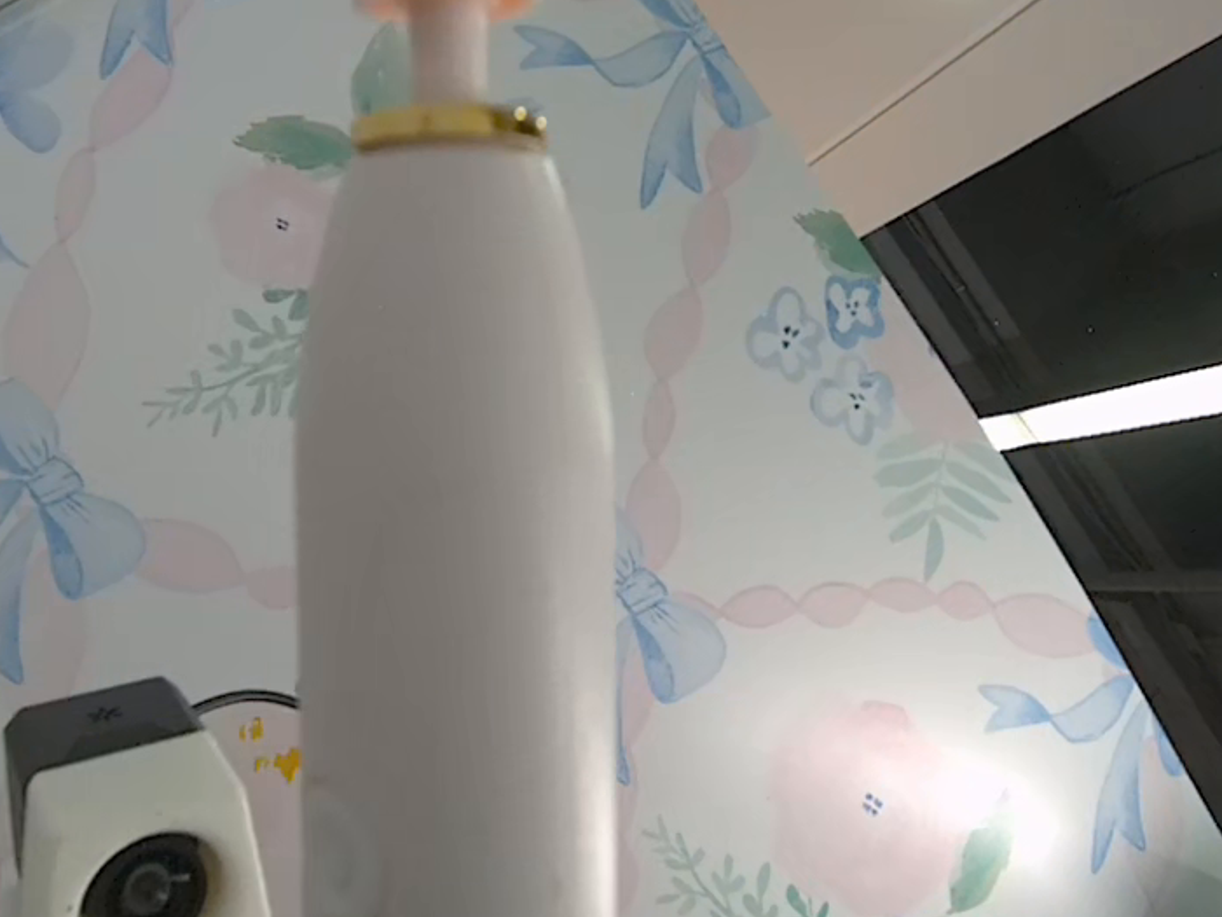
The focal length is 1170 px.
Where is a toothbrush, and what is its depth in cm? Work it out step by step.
Location: (449, 439)
Endpoints: (307, 342), (598, 338)
Size in the image = sqrt((598 - 307)^2 + (342 - 338)^2) = 291 px
True size ≈ 2.0 cm
Distance = focal length * true size / size in the image = 1170 * 2.0 / 291 = 8.0 cm
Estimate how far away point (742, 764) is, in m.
0.775
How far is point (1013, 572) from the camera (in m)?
0.824
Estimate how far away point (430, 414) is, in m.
0.074
